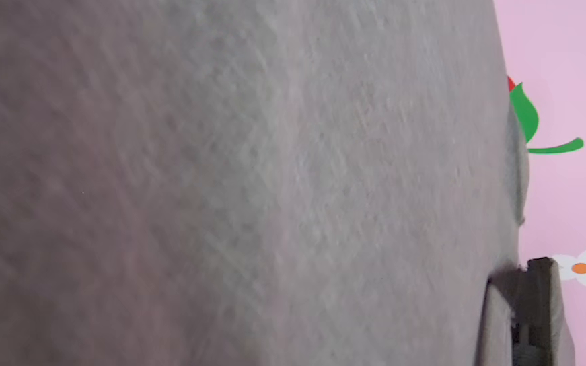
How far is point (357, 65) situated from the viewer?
0.134m

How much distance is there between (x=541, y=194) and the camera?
558mm

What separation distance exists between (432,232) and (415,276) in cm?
2.7

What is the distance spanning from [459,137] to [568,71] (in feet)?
1.033

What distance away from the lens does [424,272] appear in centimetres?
16.8

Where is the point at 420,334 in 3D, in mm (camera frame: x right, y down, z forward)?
(43, 50, 158)

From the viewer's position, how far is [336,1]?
0.122m

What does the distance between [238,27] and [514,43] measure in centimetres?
45.6

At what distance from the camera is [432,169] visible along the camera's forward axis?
0.188 meters

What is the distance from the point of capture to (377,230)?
0.135 meters

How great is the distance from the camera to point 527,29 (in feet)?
1.517

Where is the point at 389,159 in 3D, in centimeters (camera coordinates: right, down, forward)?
(2.9, -0.6, 15.0)

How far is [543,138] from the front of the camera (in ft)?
1.703

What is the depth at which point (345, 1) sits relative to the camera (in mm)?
127

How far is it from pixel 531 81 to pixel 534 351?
0.793ft

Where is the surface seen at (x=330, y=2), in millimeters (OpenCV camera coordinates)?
(8, -41, 119)
